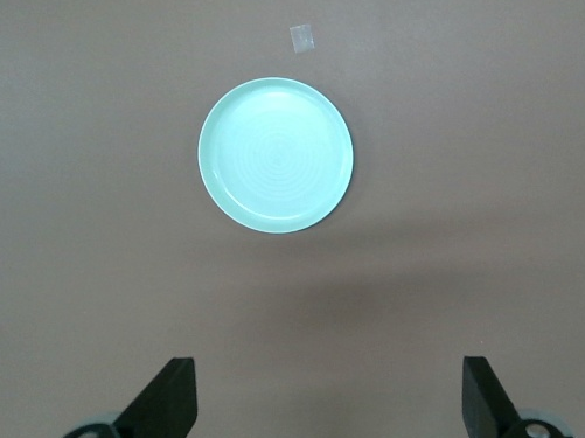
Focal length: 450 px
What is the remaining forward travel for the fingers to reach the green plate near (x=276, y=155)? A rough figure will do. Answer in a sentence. The green plate near (x=276, y=155) lies ahead of the gripper tips, along the gripper axis, by 15in.
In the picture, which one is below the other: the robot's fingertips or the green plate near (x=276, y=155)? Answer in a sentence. In the picture, the robot's fingertips are below the green plate near (x=276, y=155).
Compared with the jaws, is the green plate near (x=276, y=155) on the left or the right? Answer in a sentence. Measured against the claw, the green plate near (x=276, y=155) lies left.
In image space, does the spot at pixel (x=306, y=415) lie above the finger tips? No.
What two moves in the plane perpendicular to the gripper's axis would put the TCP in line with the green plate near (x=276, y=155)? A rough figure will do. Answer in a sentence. In gripper coordinates, pointing the fingers straight at the green plate near (x=276, y=155) calls for a shift of 4in left and 3in up.
